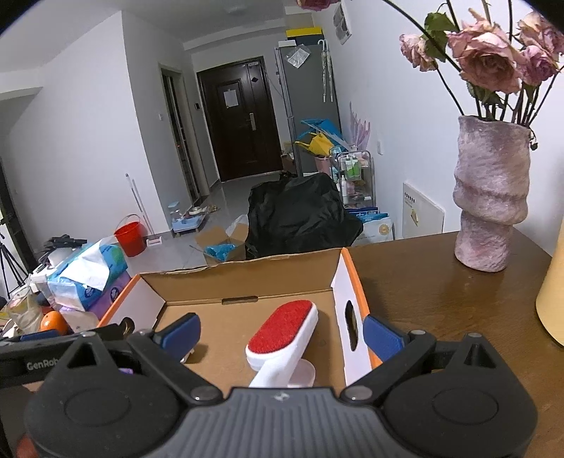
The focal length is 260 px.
**From the camera's point of view, which is nearer: pixel (230, 272) or pixel (59, 223)?**
pixel (230, 272)

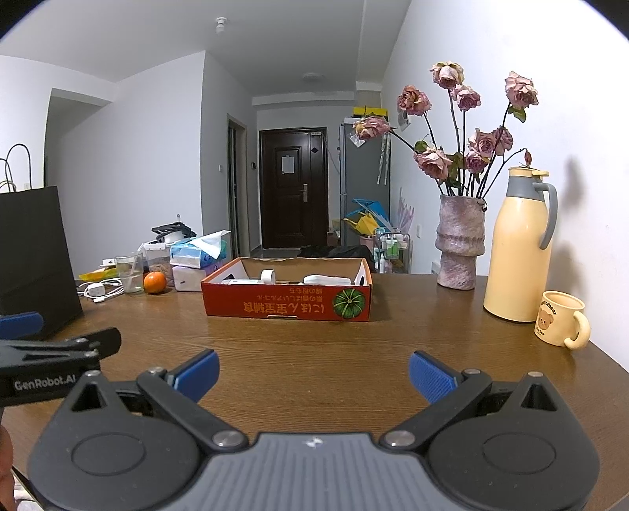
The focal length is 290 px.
**From the camera's point of view, which is nearer: pixel (476, 386) or pixel (254, 182)?**
pixel (476, 386)

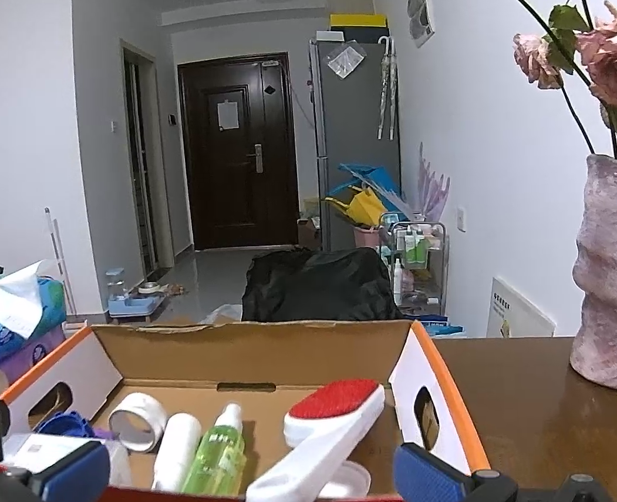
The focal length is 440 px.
**From the camera's point of view, which is nearer: pixel (30, 82) or pixel (440, 445)?**
pixel (440, 445)

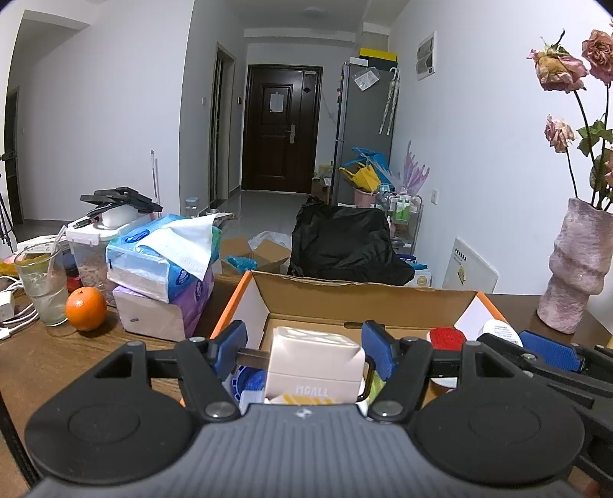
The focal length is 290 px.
**From the camera's point of view, which is nearer: pixel (307, 164) or pixel (418, 117)?**
pixel (418, 117)

